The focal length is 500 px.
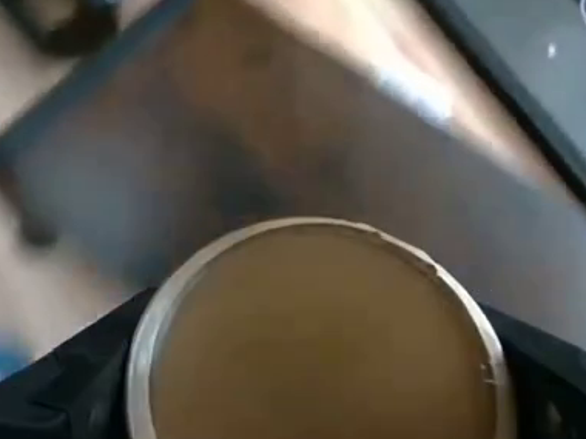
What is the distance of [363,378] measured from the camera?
0.08 meters

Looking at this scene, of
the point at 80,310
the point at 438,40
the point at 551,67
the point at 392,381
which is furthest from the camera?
the point at 551,67

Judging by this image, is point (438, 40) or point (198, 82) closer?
point (198, 82)

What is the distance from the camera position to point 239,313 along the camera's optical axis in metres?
0.08

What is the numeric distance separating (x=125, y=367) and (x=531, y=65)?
185.0 centimetres

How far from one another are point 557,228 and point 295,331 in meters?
0.27

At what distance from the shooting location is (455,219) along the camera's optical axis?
0.30 m

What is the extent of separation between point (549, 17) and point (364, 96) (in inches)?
70.29

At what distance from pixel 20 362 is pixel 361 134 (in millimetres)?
257

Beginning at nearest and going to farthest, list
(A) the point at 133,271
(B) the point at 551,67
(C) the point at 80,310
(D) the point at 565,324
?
1. (A) the point at 133,271
2. (D) the point at 565,324
3. (C) the point at 80,310
4. (B) the point at 551,67

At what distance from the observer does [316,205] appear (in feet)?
0.92

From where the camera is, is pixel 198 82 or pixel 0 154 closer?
pixel 0 154

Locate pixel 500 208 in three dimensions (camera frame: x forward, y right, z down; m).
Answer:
(0.304, 0.122, -0.006)

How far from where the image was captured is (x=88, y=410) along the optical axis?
2.44 inches

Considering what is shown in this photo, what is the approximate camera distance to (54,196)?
24.9cm

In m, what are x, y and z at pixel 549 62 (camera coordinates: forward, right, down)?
(1.690, 0.831, -0.512)

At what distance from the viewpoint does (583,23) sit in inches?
70.80

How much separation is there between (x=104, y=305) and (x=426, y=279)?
301 millimetres

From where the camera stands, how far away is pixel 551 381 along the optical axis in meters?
0.07

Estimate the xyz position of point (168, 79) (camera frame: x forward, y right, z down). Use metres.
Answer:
(0.294, -0.075, -0.084)

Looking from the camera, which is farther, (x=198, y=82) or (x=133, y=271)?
(x=198, y=82)

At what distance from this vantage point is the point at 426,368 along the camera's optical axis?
0.269ft

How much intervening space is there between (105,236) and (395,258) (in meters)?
0.19
